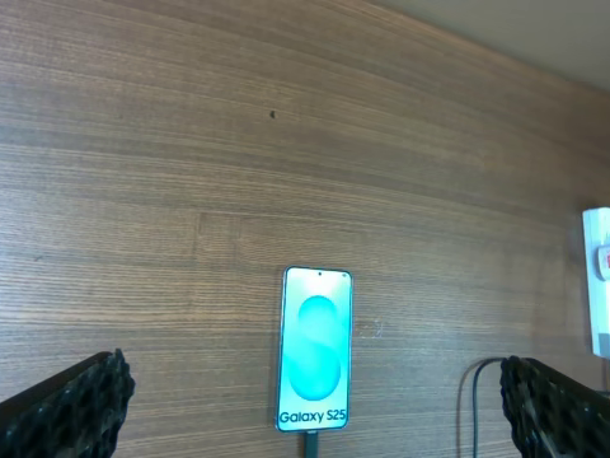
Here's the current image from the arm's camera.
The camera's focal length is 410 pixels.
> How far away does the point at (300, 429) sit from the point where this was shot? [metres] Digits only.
0.360
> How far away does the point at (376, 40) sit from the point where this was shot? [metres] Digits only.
0.480
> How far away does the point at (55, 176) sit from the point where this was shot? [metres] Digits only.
0.331
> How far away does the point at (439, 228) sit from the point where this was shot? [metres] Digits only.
0.467
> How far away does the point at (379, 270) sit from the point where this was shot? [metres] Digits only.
0.427
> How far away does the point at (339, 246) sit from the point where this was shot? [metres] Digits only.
0.414
